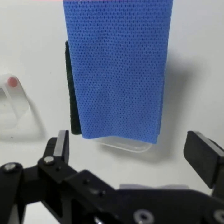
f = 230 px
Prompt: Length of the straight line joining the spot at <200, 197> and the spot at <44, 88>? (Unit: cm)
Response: ~37.6 cm

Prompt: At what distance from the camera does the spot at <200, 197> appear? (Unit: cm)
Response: About 9.9 cm.

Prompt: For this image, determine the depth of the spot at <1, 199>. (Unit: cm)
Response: It's roughly 8.2 cm from the lens.

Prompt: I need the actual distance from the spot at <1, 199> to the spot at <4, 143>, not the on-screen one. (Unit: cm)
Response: Estimated: 52.6 cm.

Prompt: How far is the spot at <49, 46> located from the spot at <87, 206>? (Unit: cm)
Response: I get 34.4 cm.

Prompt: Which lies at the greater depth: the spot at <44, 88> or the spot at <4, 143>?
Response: It would be the spot at <4, 143>.

